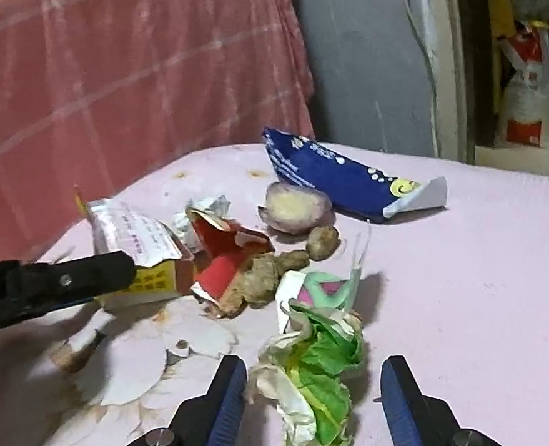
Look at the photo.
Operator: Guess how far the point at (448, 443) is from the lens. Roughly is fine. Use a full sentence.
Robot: In camera coordinates, the point at (448, 443) has a depth of 67 millimeters.
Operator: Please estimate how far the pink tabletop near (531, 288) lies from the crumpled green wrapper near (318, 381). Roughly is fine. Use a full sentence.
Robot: Measured in 3D, the distance from the pink tabletop near (531, 288) to the crumpled green wrapper near (318, 381) is 103 millimeters.
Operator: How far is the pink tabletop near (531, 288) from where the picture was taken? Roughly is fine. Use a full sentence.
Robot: The distance between the lens and the pink tabletop near (531, 288) is 137 millimeters.
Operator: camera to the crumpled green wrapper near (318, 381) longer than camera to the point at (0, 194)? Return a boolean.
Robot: False
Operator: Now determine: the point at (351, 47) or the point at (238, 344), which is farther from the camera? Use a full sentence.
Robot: Comparing the point at (238, 344) and the point at (351, 47), the more distant object is the point at (351, 47).
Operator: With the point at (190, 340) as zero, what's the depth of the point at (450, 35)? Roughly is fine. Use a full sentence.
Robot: The front-to-back separation from the point at (190, 340) back to the point at (450, 35) is 374 millimeters.
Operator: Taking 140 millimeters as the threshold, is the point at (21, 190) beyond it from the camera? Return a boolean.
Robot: True
